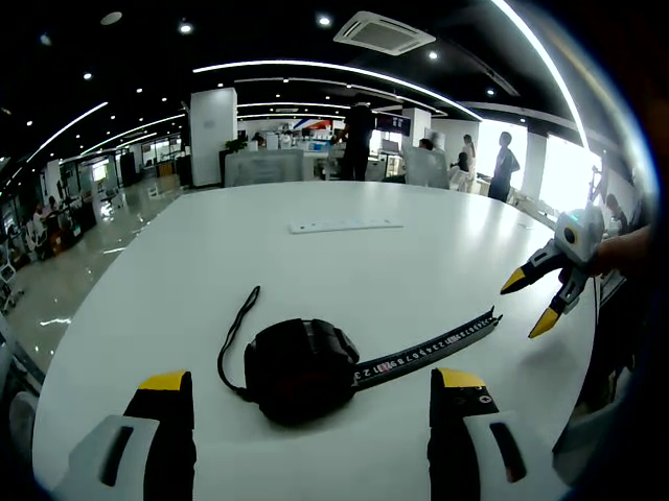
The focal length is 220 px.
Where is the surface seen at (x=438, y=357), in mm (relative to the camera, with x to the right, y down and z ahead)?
(130, 104, 209)

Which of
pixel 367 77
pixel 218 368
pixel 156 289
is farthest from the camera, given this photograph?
pixel 367 77

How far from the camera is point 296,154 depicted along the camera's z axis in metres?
1.20

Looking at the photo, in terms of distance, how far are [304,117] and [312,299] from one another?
6.51m

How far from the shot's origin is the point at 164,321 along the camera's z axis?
0.24 m

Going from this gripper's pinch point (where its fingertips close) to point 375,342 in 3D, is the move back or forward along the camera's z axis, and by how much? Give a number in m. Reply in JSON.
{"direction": "forward", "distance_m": 0.119}

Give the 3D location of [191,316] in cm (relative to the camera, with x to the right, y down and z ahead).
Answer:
(-17.2, 6.9, 25.1)

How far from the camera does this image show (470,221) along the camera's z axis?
63.9cm

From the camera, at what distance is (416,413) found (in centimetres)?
15.8

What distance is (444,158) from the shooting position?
1.41 metres

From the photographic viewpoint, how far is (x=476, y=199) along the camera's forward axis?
998 mm

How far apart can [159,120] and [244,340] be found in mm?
6835

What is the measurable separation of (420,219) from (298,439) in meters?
0.61

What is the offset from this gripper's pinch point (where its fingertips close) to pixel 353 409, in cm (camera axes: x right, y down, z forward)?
(2.4, 7.2, 5.2)

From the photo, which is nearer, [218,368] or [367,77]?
[218,368]

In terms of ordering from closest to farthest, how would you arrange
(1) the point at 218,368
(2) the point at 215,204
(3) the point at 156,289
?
(1) the point at 218,368, (3) the point at 156,289, (2) the point at 215,204

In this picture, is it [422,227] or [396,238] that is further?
[422,227]

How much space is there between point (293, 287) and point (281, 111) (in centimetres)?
662.7

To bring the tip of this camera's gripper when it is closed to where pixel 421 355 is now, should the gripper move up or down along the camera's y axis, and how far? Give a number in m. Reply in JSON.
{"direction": "down", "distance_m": 0.040}

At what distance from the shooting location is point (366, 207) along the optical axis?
25.63 inches

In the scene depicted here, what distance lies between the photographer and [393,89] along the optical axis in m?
4.01

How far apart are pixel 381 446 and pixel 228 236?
1.504 ft

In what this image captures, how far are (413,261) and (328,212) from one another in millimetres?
285

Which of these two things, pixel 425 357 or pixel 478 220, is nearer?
pixel 425 357

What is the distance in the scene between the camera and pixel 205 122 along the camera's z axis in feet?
12.70

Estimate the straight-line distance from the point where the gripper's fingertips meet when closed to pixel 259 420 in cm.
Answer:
10.4

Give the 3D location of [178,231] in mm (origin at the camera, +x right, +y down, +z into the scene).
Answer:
(-368, -85, 477)
